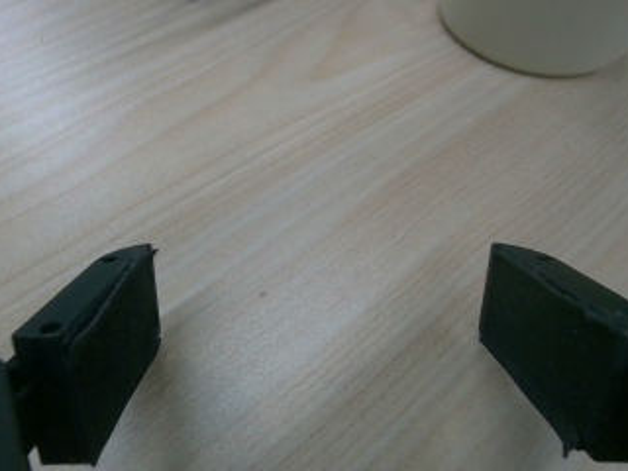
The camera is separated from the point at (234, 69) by seventeen centimetres.
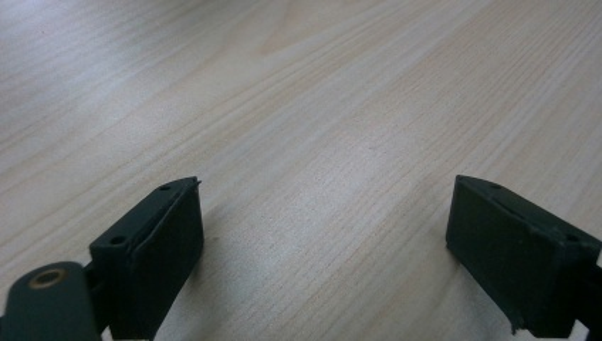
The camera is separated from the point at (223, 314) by ten centimetres.
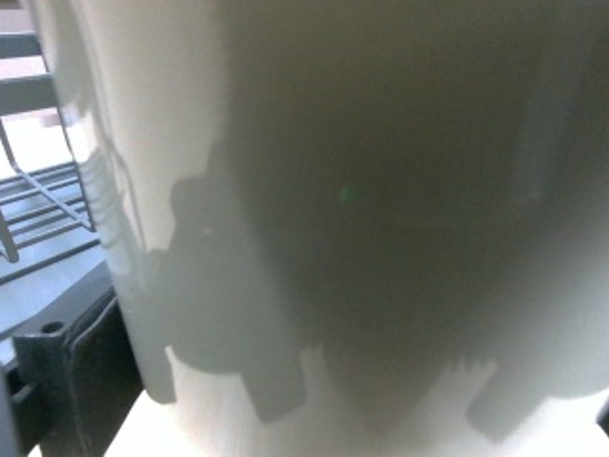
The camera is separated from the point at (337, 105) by four centimetres.
